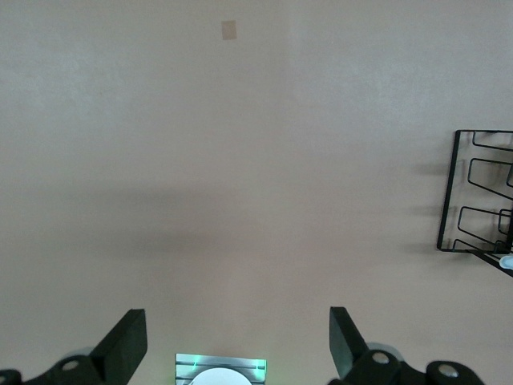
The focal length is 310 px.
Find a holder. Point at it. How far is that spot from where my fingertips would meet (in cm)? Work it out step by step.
Where the fingertips would meet: at (239, 313), depth ≈ 16.4 cm
Holder: at (457, 192), depth ≈ 57.1 cm
Ahead = object depth - fingertip depth = 57.1 - 16.4 = 40.7 cm
Right of the fingertips ≈ 37.8 cm
Down from the fingertips ≈ -6.8 cm
Distance = √(ahead² + right² + down²) = √(40.7² + 37.8² + (-6.8)²) = 56.0 cm
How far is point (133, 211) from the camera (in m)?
0.597
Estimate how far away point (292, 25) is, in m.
0.521
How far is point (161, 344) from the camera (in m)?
0.656
